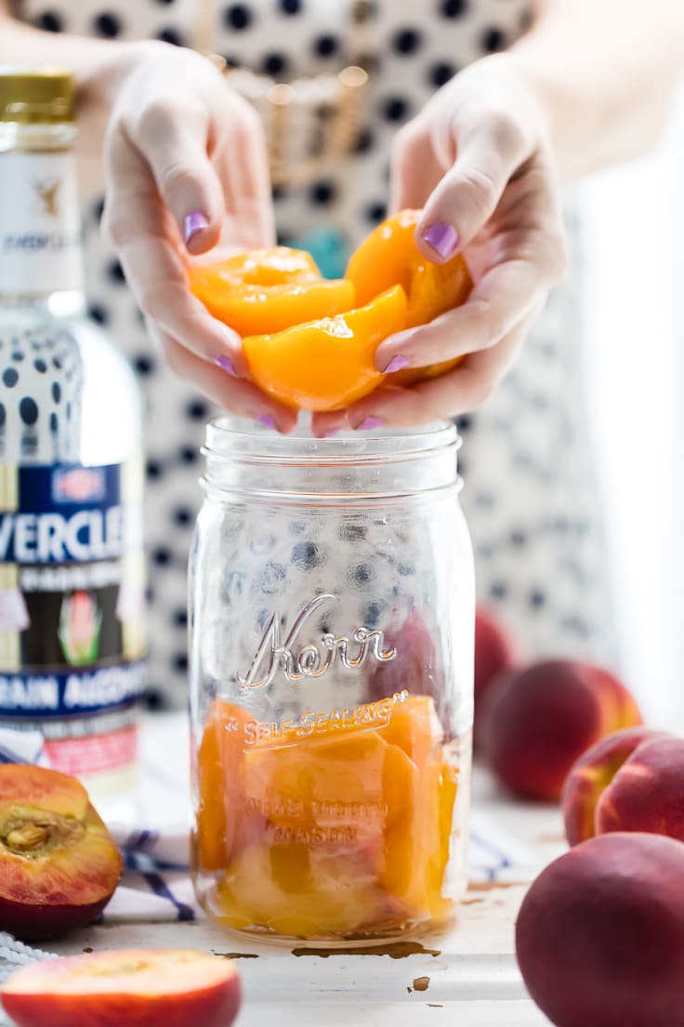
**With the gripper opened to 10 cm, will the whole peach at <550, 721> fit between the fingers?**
Yes

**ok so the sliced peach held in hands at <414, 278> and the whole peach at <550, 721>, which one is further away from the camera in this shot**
The whole peach

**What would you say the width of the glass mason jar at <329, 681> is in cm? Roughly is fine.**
9 cm

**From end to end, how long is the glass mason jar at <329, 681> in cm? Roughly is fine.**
17 cm

